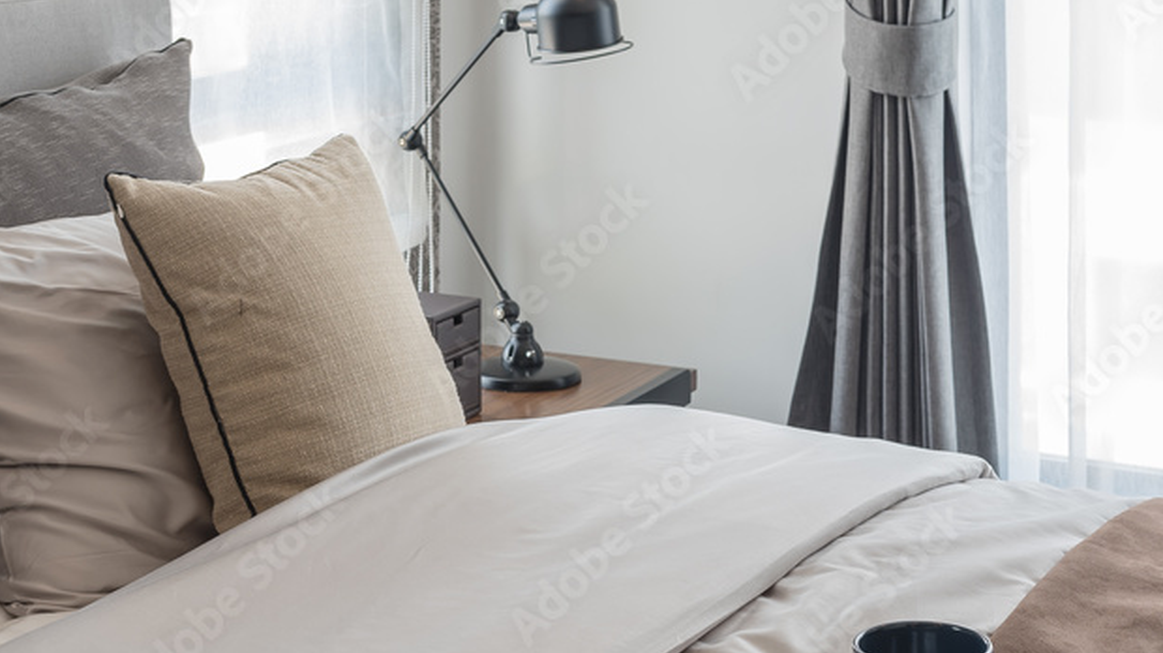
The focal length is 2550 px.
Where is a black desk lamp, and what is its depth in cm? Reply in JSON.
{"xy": [548, 44], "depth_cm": 359.5}
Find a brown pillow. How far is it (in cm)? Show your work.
Pixel: (286, 323)
Opposite edges: (226, 184), (346, 466)
Span in pixels = sqrt((346 - 226)**2 + (466 - 184)**2) = 306 px
True span ~ 32.4 cm
Depth = focal length * true span / span in pixels = 2550 * 32.4 / 306 = 270.0 cm
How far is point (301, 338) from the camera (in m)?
2.69
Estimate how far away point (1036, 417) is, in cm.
401.8
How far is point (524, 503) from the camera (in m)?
2.63
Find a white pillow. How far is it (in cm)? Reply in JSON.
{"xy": [38, 402], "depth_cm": 266.0}
